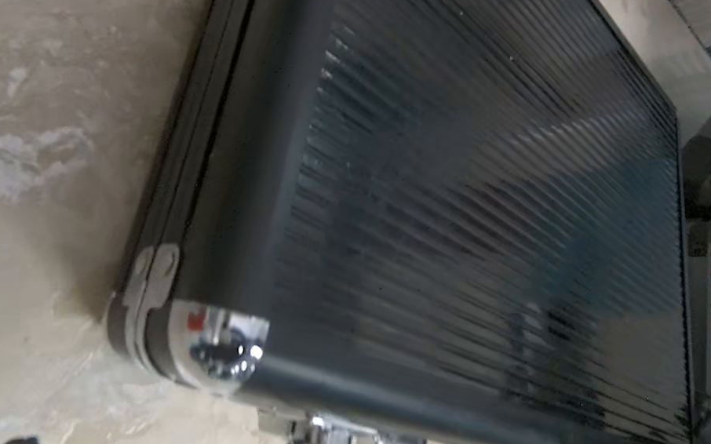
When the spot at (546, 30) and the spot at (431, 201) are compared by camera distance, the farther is the spot at (546, 30).
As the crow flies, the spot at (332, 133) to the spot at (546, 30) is 151 millimeters.
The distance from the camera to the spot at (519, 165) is 214 millimeters.
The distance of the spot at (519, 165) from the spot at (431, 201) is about 62 millimeters.
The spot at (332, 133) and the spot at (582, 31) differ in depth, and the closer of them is the spot at (332, 133).
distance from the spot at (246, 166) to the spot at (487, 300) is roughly 101 millimeters
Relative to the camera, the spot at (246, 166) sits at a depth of 122 millimeters.
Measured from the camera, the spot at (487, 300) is 187 millimeters away.
